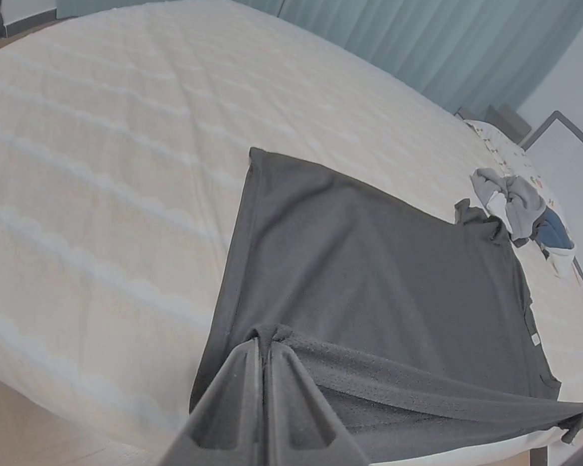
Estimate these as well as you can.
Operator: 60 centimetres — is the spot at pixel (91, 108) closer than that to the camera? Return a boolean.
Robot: True
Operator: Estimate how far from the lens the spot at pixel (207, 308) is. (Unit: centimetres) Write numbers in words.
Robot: Twenty centimetres
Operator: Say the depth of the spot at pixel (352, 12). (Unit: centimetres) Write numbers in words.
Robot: One hundred sixteen centimetres
